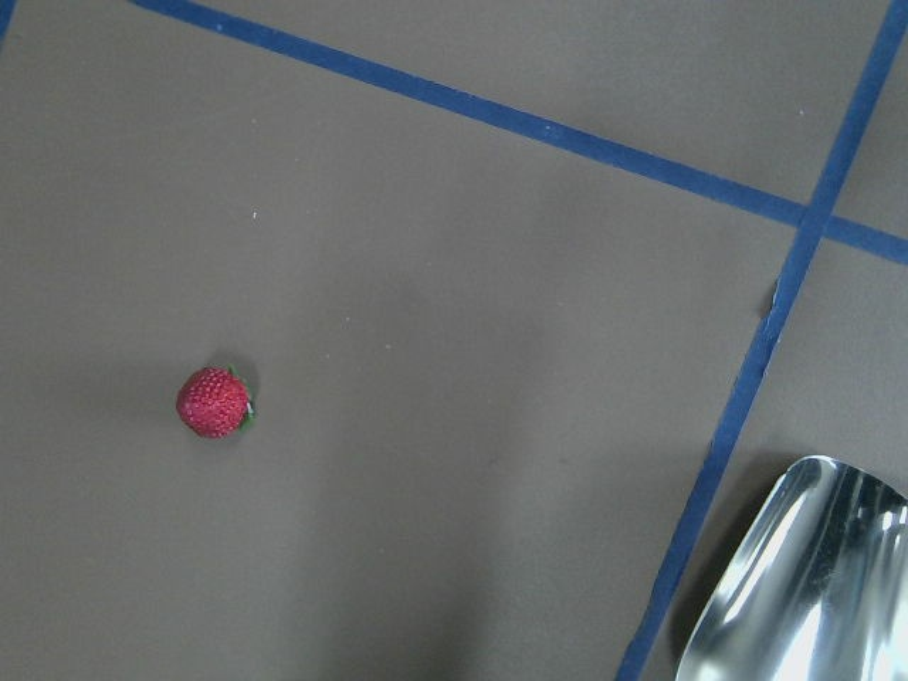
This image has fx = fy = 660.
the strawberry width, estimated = 3.1cm
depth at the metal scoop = 27.7cm
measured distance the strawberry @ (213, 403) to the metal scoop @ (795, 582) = 26.3cm
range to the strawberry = 29.4cm
